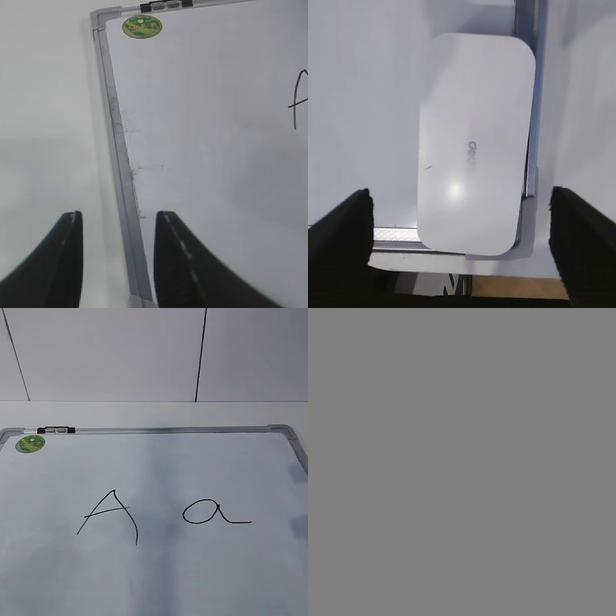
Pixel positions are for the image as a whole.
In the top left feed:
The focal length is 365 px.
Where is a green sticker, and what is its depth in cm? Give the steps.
Pixel: (142, 26)
Endpoints: (122, 26), (162, 26)
Size in pixels = 162 − 122 = 40 px
Actual size ≈ 5.6 cm
Distance from the camera = focal length × actual size / size in pixels = 365 × 5.6 / 40 = 51.1 cm
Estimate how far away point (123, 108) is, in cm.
41.9
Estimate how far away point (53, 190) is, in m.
0.36
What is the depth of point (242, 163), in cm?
36.3
